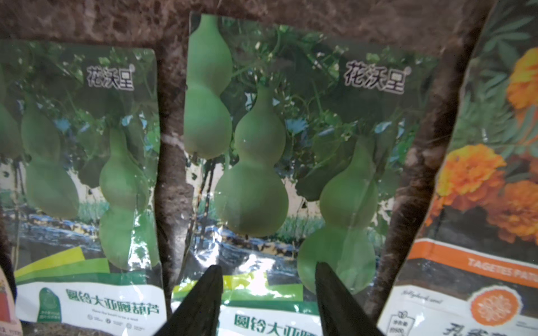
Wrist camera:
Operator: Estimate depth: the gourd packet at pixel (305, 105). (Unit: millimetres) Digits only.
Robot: 91
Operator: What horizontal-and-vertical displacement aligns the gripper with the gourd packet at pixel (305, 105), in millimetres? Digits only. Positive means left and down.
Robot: [-17, -72]
